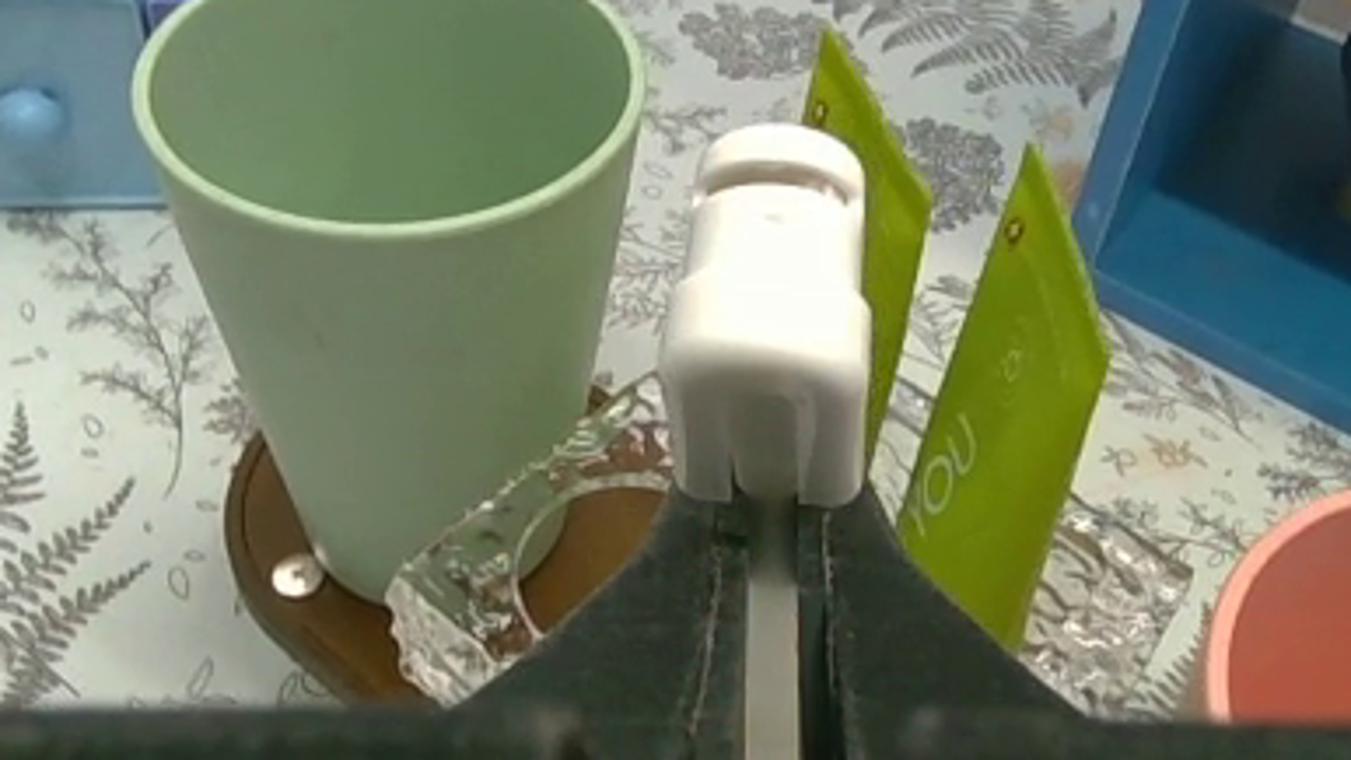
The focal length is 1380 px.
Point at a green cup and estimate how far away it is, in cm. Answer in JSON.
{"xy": [390, 124], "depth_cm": 28.9}
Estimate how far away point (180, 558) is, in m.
0.34
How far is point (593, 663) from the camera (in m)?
0.09
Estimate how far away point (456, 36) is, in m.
0.28
